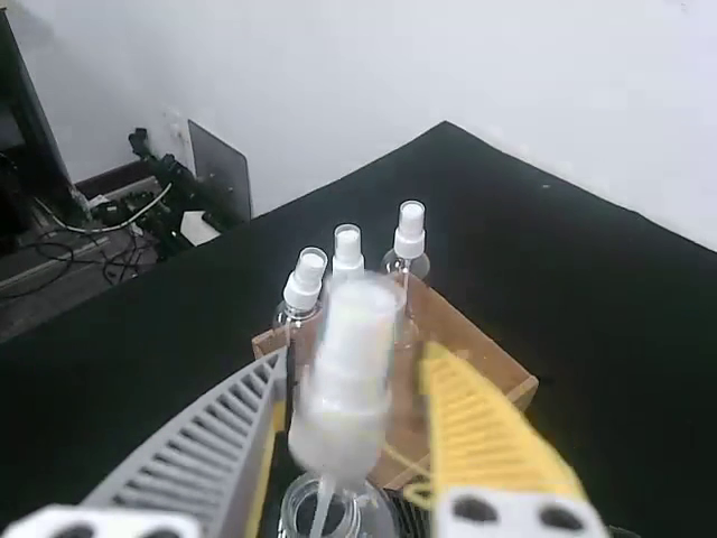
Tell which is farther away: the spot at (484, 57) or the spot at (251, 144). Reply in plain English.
Between the spot at (484, 57) and the spot at (251, 144), the one lying at greater depth is the spot at (251, 144).
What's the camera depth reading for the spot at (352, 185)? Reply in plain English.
The image puts the spot at (352, 185) at a depth of 72.8 centimeters.
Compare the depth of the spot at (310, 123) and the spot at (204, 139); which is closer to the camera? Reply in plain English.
Out of the spot at (310, 123) and the spot at (204, 139), closest to the camera is the spot at (310, 123).
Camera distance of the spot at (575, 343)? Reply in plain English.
From the viewpoint of this photo, the spot at (575, 343) is 51.6 centimeters away.
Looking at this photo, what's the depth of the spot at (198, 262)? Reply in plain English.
The camera sees the spot at (198, 262) at a depth of 62.0 centimeters.
